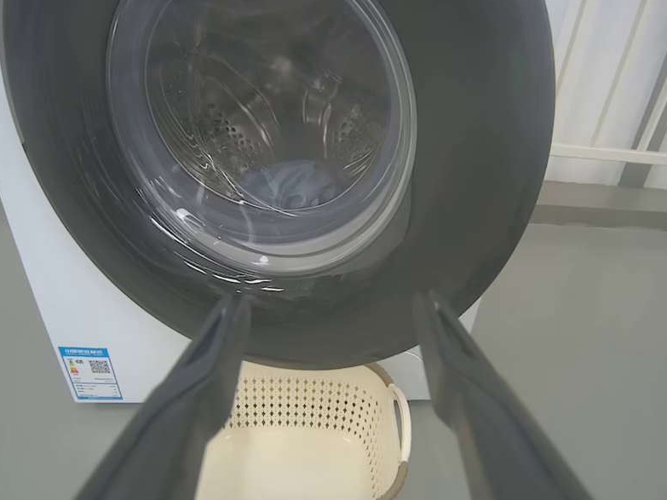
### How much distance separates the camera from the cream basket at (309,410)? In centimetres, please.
59.5 centimetres.

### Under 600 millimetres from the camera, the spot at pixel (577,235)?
No.

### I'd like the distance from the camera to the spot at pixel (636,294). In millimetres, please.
991 millimetres.

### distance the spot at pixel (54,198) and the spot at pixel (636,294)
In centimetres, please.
118.1 centimetres.

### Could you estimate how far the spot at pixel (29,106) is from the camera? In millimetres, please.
335 millimetres.

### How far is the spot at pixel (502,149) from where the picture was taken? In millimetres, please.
280 millimetres.

